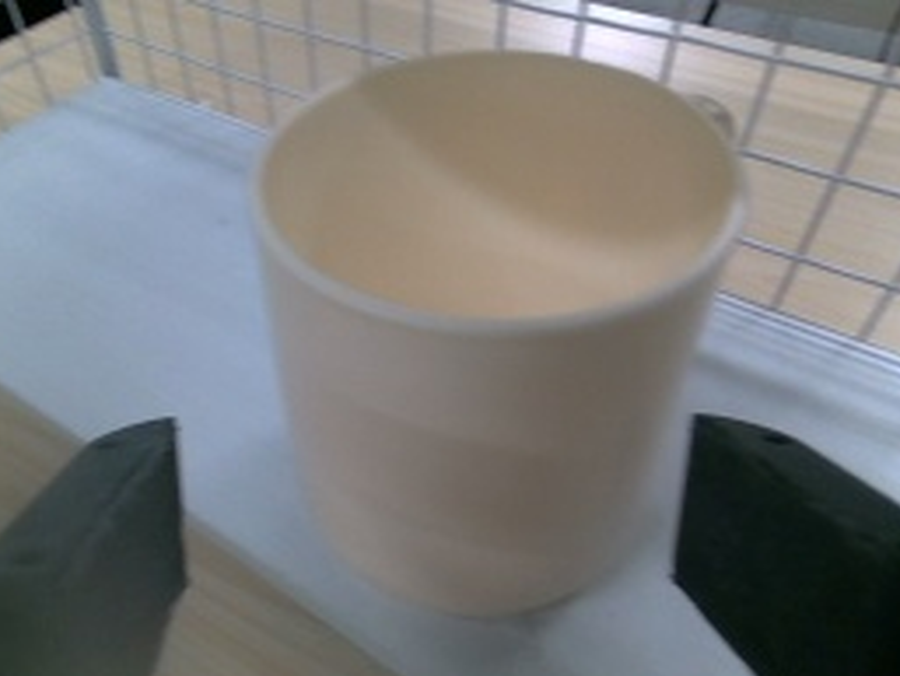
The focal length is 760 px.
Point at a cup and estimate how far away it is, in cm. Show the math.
Position in the image: (502, 190)
Opposite edges: (387, 586), (540, 55)
Apparent size = √((540 - 387)² + (586 - 55)²) = 553 px
Real size ≈ 11.7 cm
Depth = focal length · real size / apparent size = 760 · 11.7 / 553 = 16.1 cm
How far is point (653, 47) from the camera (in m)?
0.38
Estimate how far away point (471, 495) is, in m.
0.14
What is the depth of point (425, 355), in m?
0.11
